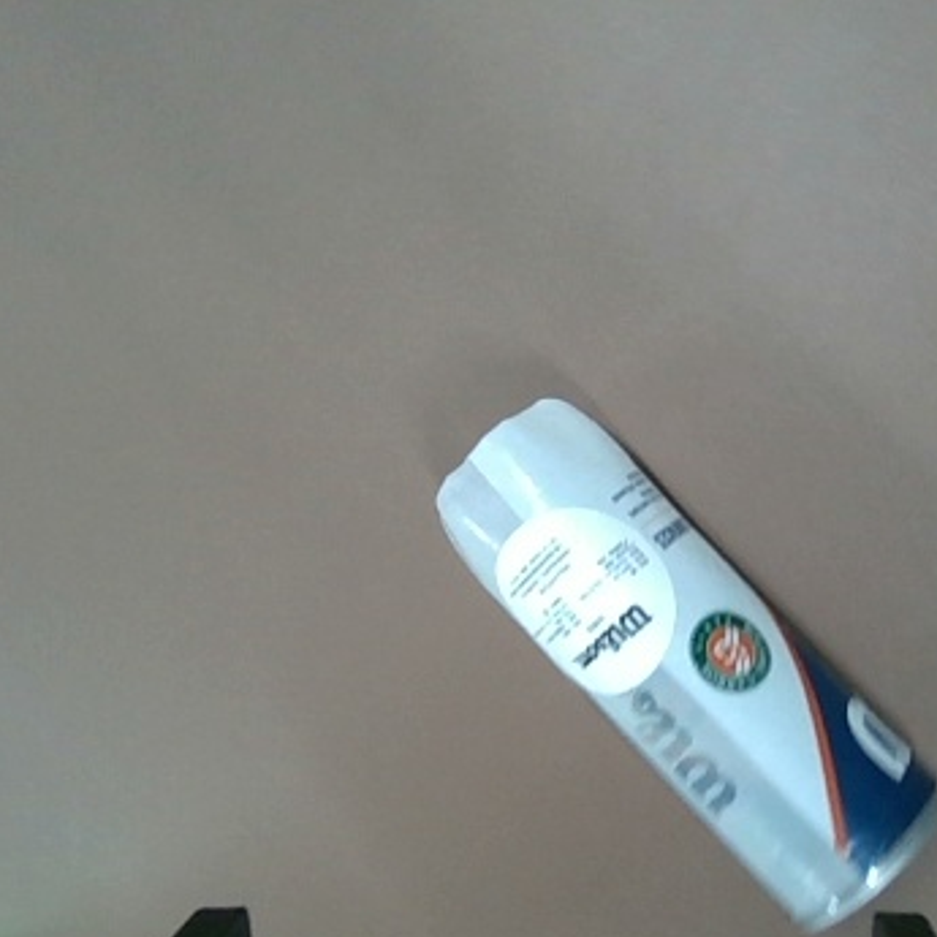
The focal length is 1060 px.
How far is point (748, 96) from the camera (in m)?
0.396
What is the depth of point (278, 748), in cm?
50.4
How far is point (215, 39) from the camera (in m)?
0.450
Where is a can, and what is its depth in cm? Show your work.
Location: (718, 691)
Endpoints: (485, 441), (894, 876)
Span in pixels = sqrt((894 - 485)^2 + (876 - 441)^2) = 597 px
Real span: about 20.9 cm
Distance from the camera = focal length * real span / span in pixels = 1060 * 20.9 / 597 = 37.1 cm
